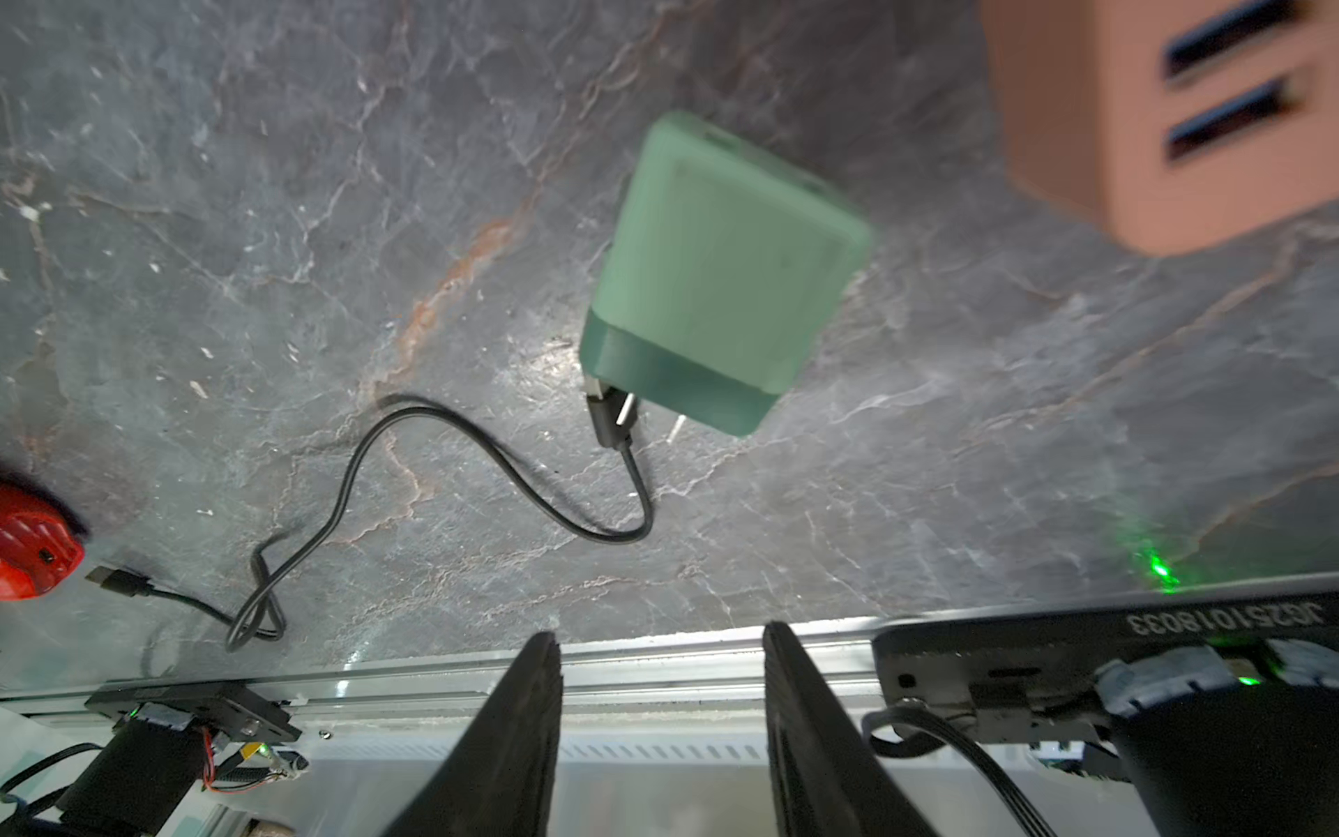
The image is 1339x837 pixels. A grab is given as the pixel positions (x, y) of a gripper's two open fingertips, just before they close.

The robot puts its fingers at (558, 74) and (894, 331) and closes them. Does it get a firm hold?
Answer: Yes

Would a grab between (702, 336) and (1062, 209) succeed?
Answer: No

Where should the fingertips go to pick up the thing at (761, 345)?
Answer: [[574, 194], [847, 326]]

